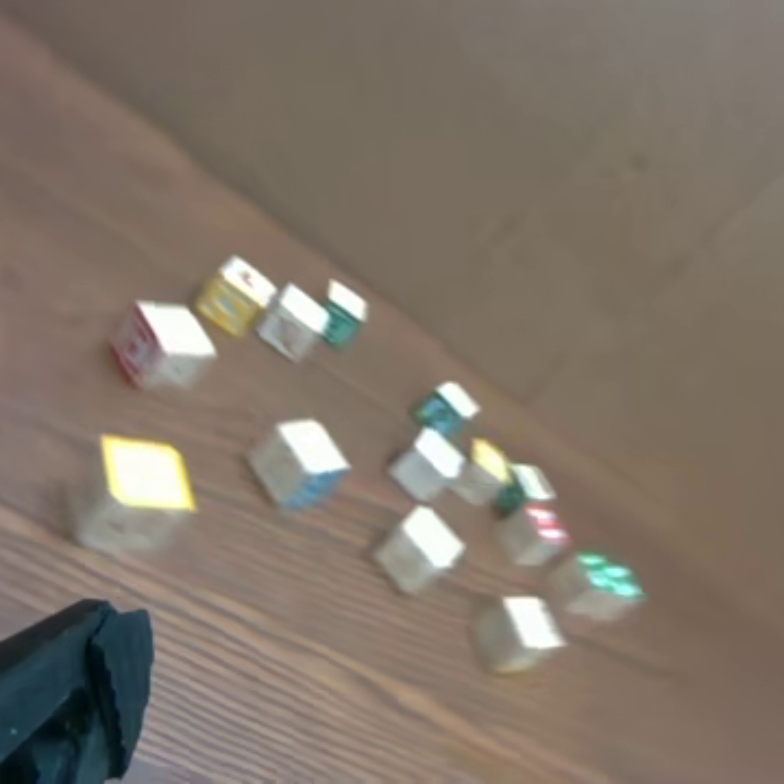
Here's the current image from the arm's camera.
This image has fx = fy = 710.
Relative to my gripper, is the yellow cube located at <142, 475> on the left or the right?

left

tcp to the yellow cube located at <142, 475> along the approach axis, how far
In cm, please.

15.2 centimeters

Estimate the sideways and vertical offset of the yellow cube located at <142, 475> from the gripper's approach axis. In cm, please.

left by 12.2 centimeters / down by 7.2 centimeters

